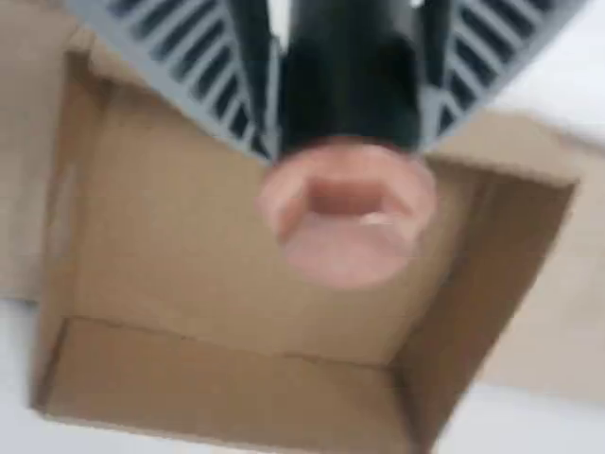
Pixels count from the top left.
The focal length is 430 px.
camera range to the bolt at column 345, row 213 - 0.102 m.
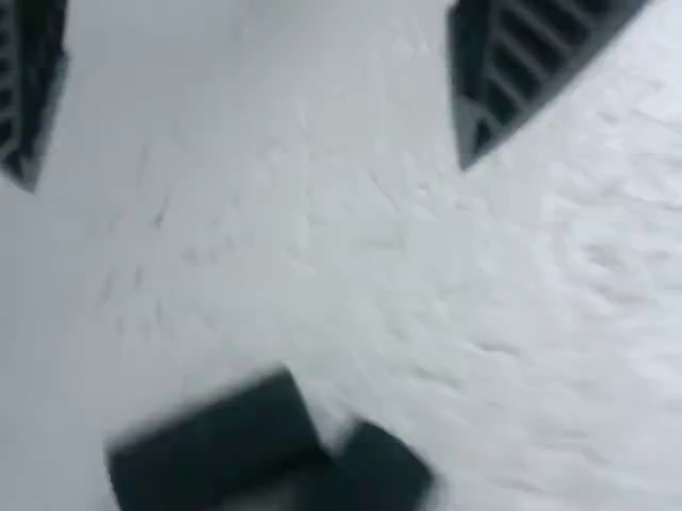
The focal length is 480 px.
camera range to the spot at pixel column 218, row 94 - 0.175 m.
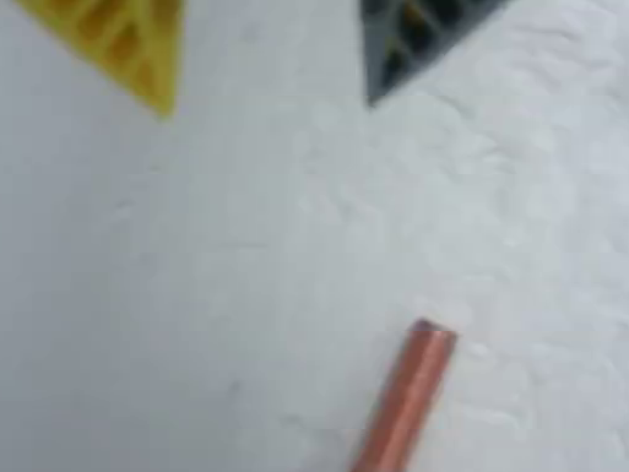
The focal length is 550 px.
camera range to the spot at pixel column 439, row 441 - 0.226 m.
